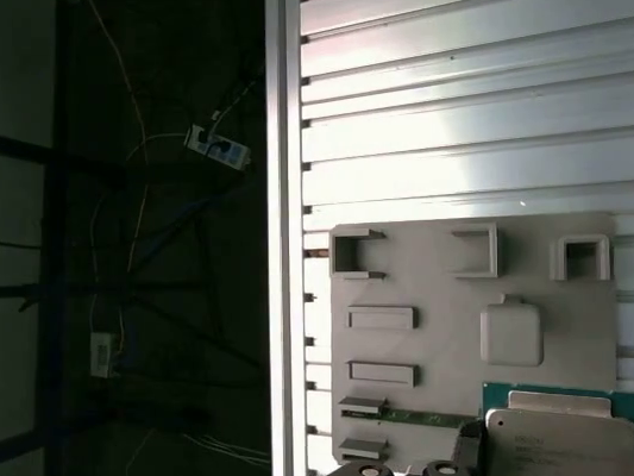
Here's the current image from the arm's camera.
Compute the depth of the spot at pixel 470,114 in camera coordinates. 357 millimeters
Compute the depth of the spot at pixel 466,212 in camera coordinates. 353 millimeters
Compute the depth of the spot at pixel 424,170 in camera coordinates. 369 millimeters
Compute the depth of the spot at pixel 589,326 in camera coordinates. 312 millimeters
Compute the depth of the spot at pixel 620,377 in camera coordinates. 303 millimeters
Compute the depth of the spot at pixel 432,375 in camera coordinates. 352 millimeters
